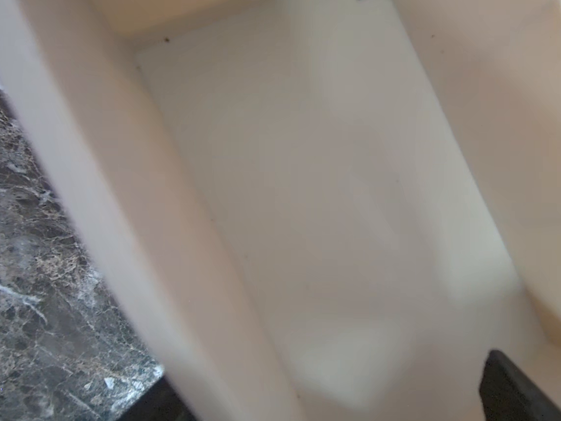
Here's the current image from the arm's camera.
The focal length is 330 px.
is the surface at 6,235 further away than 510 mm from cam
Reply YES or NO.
NO
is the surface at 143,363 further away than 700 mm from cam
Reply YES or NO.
NO
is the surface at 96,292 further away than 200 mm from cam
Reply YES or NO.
YES
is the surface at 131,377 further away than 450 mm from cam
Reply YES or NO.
NO
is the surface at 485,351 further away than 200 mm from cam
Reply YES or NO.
NO
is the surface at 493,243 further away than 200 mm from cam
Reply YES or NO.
NO
